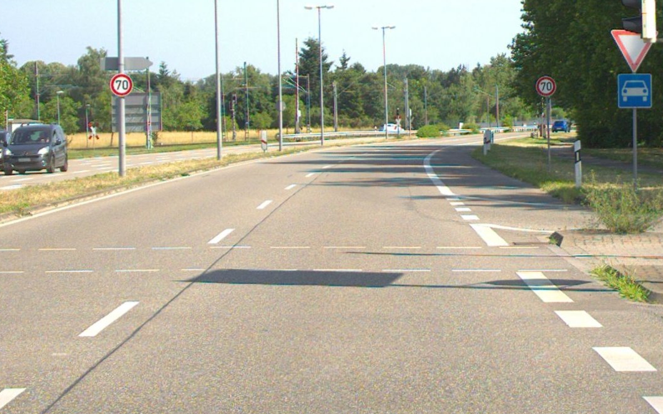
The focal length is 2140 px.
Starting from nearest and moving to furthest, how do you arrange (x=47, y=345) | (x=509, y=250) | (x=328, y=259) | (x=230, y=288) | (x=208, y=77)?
(x=47, y=345) < (x=230, y=288) < (x=328, y=259) < (x=509, y=250) < (x=208, y=77)

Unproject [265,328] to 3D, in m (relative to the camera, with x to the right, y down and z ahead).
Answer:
(-0.49, 0.89, 15.77)

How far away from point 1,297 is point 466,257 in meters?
6.90

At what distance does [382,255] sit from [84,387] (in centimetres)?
1212

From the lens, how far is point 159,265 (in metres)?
22.4

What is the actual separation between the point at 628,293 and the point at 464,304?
1820 mm

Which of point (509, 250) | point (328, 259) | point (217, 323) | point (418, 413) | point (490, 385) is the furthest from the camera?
point (509, 250)

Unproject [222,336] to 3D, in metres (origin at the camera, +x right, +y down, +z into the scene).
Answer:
(-0.77, 0.91, 15.23)

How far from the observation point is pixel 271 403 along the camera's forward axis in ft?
37.8

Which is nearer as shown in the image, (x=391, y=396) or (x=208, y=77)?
(x=391, y=396)

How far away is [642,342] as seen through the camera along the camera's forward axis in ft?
48.2

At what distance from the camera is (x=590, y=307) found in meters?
17.6

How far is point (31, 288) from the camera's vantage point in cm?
1955

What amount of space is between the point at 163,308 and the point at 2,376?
4.55 m

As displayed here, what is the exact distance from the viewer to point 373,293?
1902 cm

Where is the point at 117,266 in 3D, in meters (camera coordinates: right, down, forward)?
(-2.25, 0.62, 22.52)

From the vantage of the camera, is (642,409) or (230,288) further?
(230,288)

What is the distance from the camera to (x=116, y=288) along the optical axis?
64.6 ft

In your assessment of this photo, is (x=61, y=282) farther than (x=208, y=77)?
No

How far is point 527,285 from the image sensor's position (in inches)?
792

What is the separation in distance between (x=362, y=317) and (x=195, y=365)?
3551 millimetres

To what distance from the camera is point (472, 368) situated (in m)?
13.0

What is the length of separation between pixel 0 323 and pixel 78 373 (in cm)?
334
